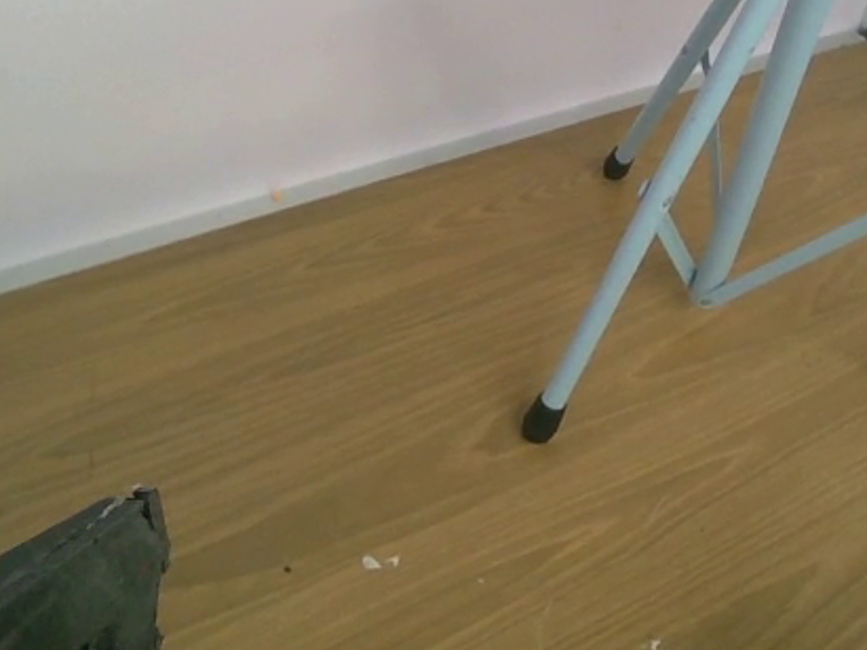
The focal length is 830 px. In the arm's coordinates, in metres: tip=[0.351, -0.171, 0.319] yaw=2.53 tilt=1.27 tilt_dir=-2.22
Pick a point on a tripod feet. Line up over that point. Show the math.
Tripod feet: at (541, 418)
Spot straight below the gripper: below the image
Gap right in the image ≈ 0.029 m
Gap up in the image ≈ 0.217 m
Image right, in the arm's axes = (cos(yaw), sin(yaw)) = (cos(2.53), sin(2.53)) = (-0.819, 0.574)
Image up, in the arm's axes = (-sin(yaw), cos(yaw)) = (-0.574, -0.819)
Move = gap right × image right + gap up × image up = 0.029 × (-0.819, 0.574) + 0.217 × (-0.574, -0.819) = (-0.148, -0.161) m
Goal = tip + move = (0.351, -0.171) + (-0.148, -0.161) = (0.203, -0.332) m
Distance to move = √((-0.148)² + (-0.161)²) = 0.219 m
Lined up already (within 0.02 m)? 0.219 ≥ 0.02, so no
